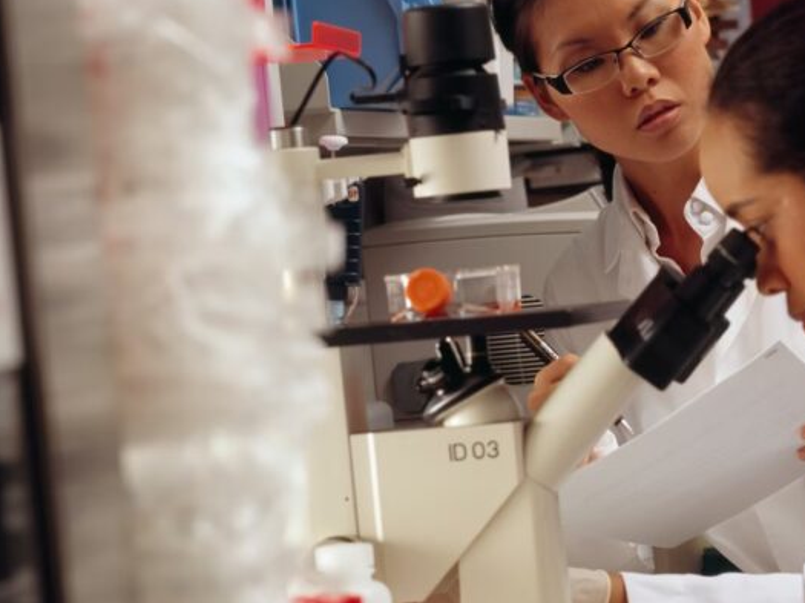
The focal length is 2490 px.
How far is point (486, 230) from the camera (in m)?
2.702
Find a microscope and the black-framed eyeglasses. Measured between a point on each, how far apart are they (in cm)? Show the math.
Microscope: pixel (471, 411), depth ≈ 158.0 cm
Black-framed eyeglasses: pixel (612, 60), depth ≈ 227.5 cm
Offset across the image ≈ 29.4 cm
Depth offset = 227.5 − 158.0 = 69.5 cm
Distance = √(offset across the image² + depth offset²) = √(29.4² + 69.5²) = 75.5 cm
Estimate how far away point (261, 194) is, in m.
1.148
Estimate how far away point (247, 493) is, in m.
1.138
